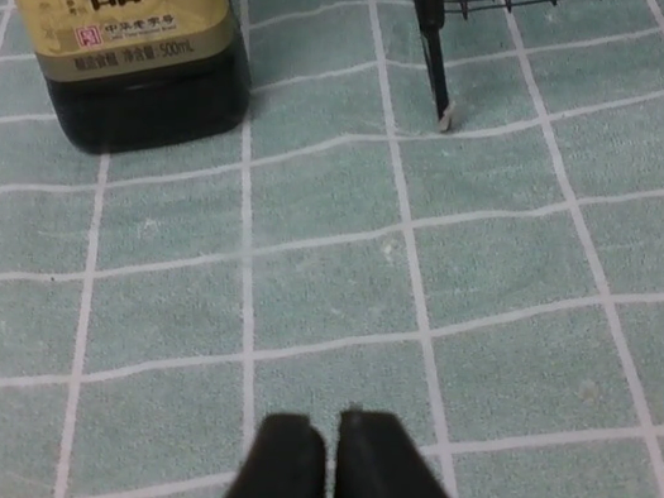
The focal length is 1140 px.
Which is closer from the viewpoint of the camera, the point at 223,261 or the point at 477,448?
the point at 477,448

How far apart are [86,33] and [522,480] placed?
0.179 meters

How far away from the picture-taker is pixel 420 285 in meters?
0.314

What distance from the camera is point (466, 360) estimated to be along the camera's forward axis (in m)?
0.294

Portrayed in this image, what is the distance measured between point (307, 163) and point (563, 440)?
0.414 feet

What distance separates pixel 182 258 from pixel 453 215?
0.080m

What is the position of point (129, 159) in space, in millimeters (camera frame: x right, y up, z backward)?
(-66, 29, -369)

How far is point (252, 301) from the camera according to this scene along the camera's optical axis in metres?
0.317

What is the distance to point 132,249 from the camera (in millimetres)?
338

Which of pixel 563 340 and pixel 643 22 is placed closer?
pixel 563 340

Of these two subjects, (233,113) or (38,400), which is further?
(233,113)

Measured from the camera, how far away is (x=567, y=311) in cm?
30.2

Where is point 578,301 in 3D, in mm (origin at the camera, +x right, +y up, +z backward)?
(65, -14, -304)

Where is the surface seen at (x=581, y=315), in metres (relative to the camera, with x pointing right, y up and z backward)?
(0.065, -0.017, -0.301)

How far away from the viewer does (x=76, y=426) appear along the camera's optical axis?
0.292 meters

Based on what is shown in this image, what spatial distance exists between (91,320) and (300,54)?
0.132m

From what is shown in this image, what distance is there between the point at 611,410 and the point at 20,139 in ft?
0.706

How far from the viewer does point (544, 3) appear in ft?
1.326

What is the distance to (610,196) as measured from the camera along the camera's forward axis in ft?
1.086

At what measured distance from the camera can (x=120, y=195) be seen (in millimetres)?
357

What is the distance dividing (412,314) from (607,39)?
13.7 cm
